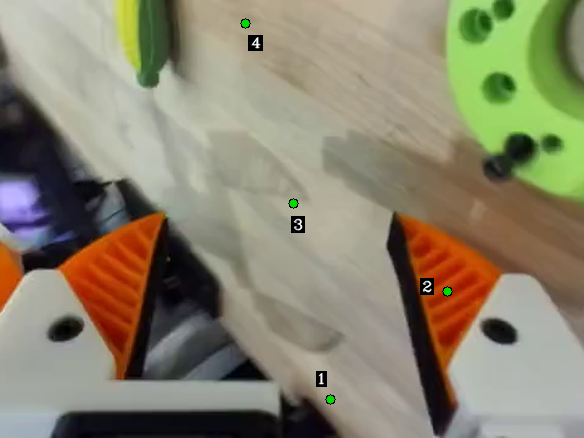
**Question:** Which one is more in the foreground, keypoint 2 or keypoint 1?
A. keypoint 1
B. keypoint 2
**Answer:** B.

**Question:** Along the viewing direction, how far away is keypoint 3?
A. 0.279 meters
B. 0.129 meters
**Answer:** A.

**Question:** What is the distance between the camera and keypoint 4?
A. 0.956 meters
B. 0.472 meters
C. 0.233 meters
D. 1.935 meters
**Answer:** C.

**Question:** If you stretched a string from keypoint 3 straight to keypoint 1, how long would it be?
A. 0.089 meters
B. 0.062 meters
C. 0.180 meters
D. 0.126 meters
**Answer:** C.

